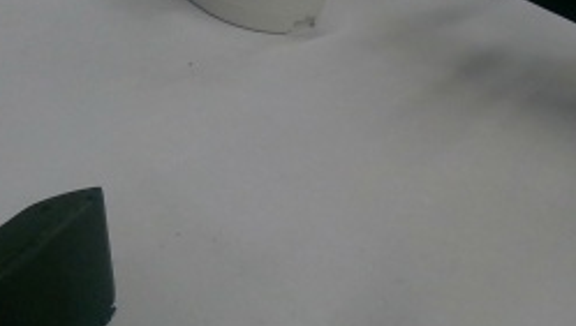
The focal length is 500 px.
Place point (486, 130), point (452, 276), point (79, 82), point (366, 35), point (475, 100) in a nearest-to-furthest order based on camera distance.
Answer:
point (452, 276) → point (79, 82) → point (486, 130) → point (475, 100) → point (366, 35)

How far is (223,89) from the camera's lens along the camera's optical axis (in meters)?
0.28

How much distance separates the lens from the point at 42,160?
20.8cm

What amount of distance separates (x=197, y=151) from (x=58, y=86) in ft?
0.25

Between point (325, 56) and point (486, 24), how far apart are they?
206mm

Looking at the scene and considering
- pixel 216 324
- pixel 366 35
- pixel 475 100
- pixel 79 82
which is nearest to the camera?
pixel 216 324

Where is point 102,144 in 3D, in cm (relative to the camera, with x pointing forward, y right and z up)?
(22.3, -8.1, 0.8)

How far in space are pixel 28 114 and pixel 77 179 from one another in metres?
0.05

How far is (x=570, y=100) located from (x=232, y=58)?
0.854 feet

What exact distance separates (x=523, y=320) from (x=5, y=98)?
0.805 feet

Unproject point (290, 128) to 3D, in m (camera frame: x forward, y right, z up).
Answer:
(0.264, 0.001, 0.018)

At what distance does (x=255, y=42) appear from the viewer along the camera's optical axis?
0.32 meters

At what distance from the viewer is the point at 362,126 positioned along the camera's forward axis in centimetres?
28.1

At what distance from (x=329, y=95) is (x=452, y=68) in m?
0.12

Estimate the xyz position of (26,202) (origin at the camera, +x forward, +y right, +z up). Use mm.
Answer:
(190, -97, -15)

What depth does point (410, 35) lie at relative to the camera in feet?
1.28

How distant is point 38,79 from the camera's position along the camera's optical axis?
245 mm

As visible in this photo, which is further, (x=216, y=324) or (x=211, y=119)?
(x=211, y=119)

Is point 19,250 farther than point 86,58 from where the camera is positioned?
No

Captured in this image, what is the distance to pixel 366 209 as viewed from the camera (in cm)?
23.2

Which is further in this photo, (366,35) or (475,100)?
(366,35)

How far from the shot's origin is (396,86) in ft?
1.07

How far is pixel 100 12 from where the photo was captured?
30.4 cm
